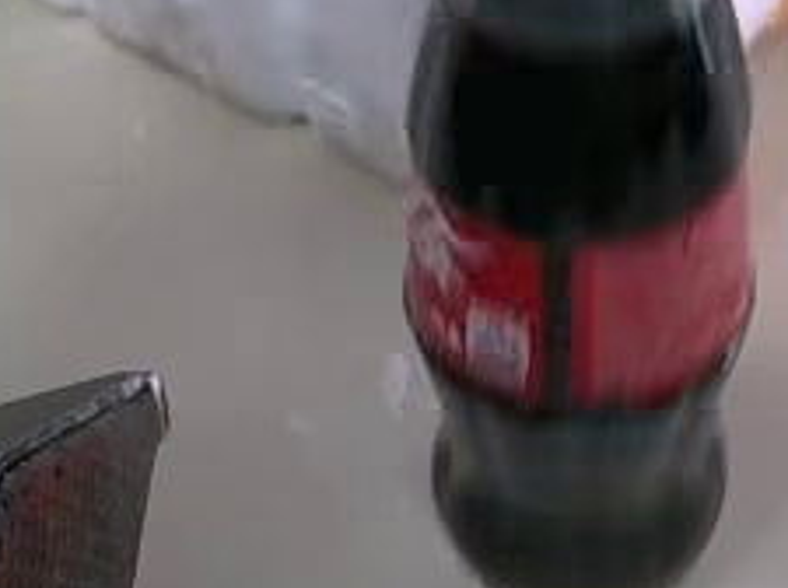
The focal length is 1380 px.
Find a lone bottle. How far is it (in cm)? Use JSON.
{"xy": [579, 197], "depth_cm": 18.2}
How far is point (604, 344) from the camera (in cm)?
19.7
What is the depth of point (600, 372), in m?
0.200
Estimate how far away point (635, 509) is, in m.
0.231
